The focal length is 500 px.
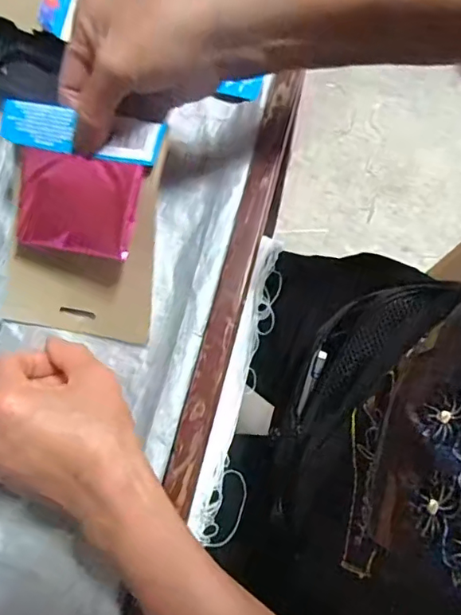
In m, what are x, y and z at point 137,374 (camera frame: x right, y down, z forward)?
(-0.068, 0.049, 0.364)

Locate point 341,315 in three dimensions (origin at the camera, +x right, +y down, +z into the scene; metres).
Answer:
(0.102, 0.007, 0.461)

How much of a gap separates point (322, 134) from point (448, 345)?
3.365ft

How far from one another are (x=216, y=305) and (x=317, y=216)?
82.0 cm

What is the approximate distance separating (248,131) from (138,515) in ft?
0.943

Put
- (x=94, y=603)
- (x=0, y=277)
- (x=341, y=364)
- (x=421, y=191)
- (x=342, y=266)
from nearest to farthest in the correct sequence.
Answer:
(x=94, y=603), (x=0, y=277), (x=341, y=364), (x=342, y=266), (x=421, y=191)

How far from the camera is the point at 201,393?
347 millimetres

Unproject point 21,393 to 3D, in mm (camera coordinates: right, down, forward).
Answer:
(-121, 50, 287)

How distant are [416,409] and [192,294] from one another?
0.576 ft

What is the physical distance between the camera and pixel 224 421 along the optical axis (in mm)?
554

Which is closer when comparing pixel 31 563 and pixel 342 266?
pixel 31 563

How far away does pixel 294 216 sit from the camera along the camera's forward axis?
3.713 ft

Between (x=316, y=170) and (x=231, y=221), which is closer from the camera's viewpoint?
(x=231, y=221)

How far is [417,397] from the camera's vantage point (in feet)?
0.865

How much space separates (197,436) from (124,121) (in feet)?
0.695

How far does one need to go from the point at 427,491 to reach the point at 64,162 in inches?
11.69

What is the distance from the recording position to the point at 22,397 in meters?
0.285

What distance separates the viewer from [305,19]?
0.975ft

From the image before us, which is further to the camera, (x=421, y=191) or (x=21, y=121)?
(x=421, y=191)

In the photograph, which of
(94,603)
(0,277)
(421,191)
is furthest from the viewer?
(421,191)

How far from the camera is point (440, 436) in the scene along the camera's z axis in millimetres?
239

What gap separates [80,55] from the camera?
323mm

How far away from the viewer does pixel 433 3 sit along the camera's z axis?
0.969 feet
